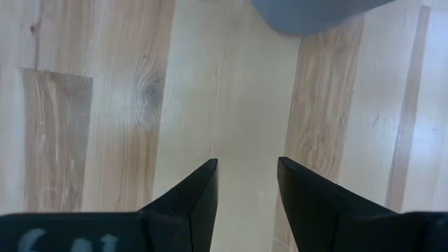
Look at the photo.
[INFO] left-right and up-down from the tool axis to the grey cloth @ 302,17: right by 0.04 m and up by 0.07 m
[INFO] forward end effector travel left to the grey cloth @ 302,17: 0.08 m
